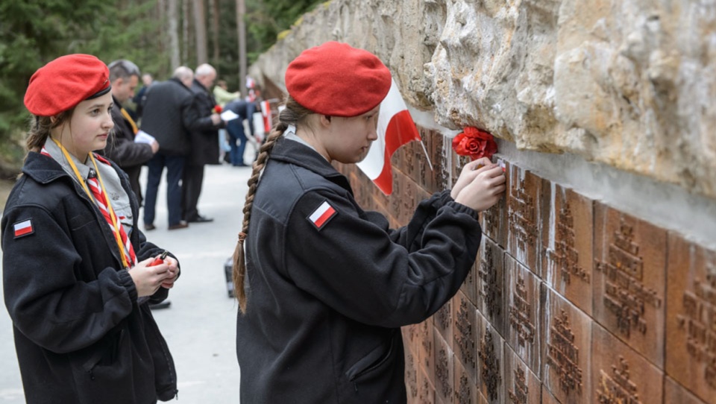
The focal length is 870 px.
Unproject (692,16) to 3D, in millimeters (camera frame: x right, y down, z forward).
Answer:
(486, -270, 1270)

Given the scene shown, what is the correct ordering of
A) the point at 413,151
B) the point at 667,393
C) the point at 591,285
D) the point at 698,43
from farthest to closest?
the point at 413,151
the point at 591,285
the point at 667,393
the point at 698,43

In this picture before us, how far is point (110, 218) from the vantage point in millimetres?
3131

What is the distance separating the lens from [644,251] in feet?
5.12

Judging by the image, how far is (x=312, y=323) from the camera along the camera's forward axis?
238 cm

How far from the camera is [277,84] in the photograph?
55.8ft

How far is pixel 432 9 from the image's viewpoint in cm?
314

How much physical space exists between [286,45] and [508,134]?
12.1 metres

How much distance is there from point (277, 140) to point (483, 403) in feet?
3.48

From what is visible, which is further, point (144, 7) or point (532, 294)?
point (144, 7)

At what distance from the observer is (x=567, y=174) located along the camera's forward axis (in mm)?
2031

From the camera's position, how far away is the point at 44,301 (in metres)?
2.81

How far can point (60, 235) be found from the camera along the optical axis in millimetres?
2855

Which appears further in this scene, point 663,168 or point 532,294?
point 532,294

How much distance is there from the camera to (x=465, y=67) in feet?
8.73

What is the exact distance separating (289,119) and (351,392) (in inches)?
31.6

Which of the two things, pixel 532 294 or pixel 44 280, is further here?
pixel 44 280

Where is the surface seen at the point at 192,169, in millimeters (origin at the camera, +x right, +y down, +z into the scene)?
(-1944, -380, 10234)

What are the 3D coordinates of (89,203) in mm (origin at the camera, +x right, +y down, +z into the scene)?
(-918, 4, 2992)

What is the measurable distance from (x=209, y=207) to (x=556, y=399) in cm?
989

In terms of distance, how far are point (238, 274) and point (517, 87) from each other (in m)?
1.02

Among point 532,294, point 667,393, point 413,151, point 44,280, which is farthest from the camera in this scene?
point 413,151

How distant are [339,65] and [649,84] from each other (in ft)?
3.77
